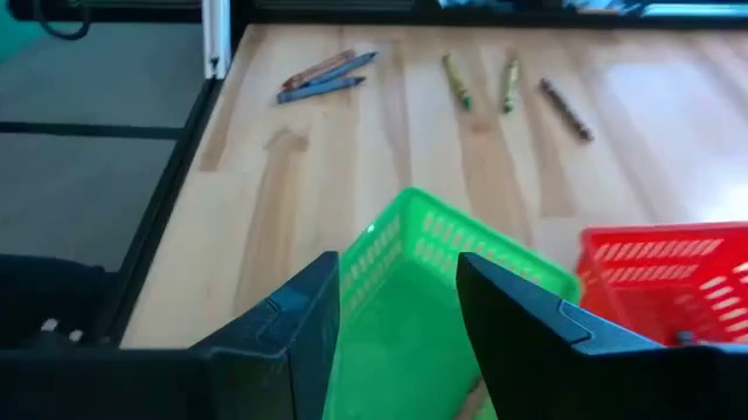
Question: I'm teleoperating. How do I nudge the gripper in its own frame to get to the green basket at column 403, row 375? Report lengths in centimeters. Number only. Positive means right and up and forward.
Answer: (+0.9, -11.5, +7.9)

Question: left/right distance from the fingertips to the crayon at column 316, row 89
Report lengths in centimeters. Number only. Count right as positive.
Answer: -6.4

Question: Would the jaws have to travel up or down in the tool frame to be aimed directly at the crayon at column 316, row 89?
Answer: up

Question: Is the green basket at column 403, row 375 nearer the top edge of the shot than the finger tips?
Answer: Nope.

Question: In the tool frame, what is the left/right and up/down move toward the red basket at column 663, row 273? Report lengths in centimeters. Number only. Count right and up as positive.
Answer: (+18.0, -7.0)

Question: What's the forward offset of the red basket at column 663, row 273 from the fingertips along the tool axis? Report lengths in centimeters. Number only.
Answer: 11.9

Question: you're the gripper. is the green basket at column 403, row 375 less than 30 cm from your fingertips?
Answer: Yep.

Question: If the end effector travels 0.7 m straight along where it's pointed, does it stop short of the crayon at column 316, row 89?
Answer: Nope.

